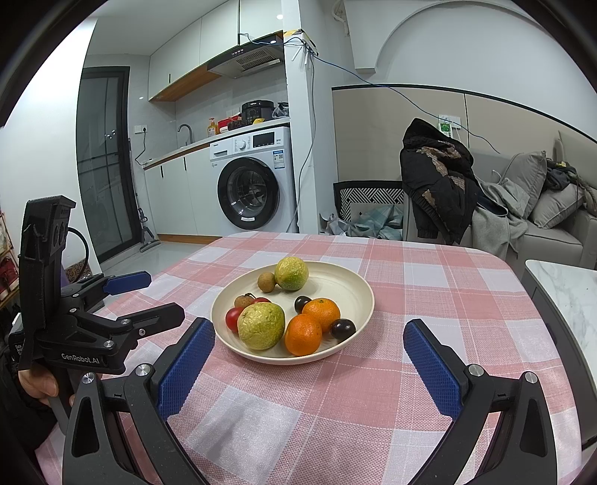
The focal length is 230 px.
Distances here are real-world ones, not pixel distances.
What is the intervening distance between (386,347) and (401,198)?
54.64 inches

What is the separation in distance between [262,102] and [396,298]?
1556 millimetres

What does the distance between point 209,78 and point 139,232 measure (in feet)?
5.099

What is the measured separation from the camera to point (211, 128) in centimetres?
155.4

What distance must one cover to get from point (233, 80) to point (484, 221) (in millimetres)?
2044

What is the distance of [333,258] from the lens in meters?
0.360

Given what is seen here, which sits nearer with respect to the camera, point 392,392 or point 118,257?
point 392,392

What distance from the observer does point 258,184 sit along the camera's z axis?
1284 mm

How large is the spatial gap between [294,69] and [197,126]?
128.6cm

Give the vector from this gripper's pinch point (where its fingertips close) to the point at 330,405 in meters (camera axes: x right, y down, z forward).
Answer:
(0.014, 0.068, 0.007)

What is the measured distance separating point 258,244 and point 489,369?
424 millimetres

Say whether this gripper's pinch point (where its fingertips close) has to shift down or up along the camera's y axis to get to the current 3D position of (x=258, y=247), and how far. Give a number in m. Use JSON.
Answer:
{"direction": "up", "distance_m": 0.055}

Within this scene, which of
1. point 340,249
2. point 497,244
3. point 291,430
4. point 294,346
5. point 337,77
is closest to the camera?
point 291,430

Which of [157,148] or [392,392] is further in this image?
[157,148]

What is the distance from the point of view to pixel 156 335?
20.7 centimetres

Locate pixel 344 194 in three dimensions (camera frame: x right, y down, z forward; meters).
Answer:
(0.238, -0.421, 1.476)

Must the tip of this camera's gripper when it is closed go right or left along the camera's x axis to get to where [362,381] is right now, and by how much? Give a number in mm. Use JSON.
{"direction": "right", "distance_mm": 40}

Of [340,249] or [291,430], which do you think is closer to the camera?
[291,430]

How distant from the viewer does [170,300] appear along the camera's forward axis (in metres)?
0.282

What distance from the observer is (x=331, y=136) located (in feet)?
4.345

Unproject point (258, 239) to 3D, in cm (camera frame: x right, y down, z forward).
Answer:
(-10.5, -3.8, 47.4)

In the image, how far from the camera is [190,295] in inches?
11.38

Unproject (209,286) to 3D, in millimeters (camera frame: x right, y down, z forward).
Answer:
(-144, 42, 309)

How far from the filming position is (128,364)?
16.4 centimetres

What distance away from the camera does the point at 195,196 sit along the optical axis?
147.9cm

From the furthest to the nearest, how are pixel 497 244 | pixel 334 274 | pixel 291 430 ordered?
pixel 497 244 > pixel 334 274 > pixel 291 430

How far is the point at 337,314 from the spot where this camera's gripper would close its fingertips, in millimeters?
76
